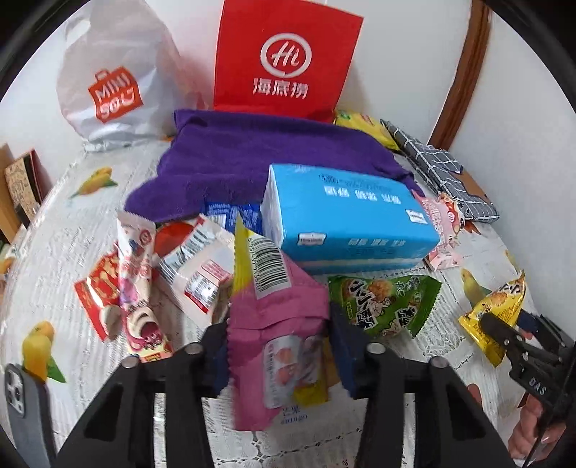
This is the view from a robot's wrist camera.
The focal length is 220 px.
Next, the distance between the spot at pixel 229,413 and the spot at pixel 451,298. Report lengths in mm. About 247 mm
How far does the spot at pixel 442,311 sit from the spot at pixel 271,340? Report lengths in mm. About 198 mm
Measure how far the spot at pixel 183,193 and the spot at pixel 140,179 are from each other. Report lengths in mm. About 110 mm
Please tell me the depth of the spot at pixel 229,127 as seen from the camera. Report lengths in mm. About 325 mm
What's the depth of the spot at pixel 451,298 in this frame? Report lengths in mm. About 196 mm
